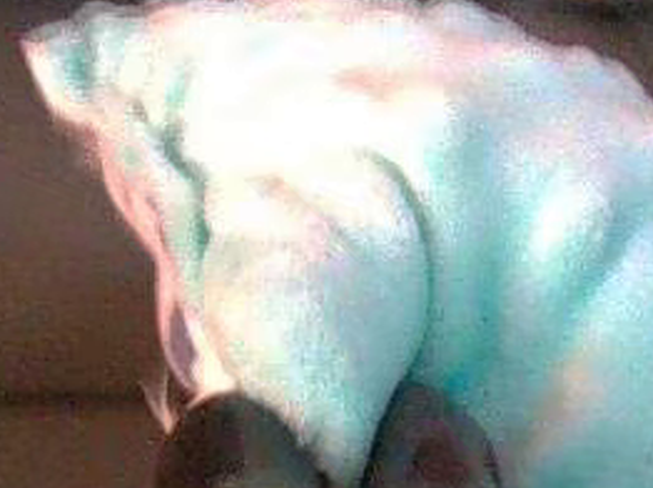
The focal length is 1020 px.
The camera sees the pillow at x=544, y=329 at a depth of 11.3 cm.
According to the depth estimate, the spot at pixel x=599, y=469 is 10.7 cm from the camera.
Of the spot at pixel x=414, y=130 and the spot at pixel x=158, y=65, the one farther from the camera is the spot at pixel x=158, y=65.
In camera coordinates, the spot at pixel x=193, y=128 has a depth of 15.2 cm.
